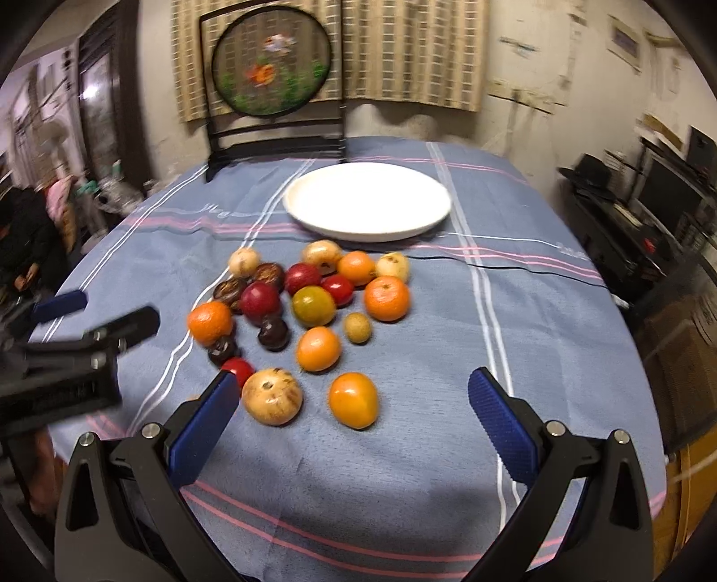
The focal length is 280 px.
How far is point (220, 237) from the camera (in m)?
0.38
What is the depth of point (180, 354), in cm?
23.3
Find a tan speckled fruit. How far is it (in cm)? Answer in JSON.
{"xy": [273, 396], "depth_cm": 17.9}
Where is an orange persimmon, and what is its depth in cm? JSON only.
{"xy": [354, 400], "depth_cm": 17.8}
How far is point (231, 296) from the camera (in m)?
0.27
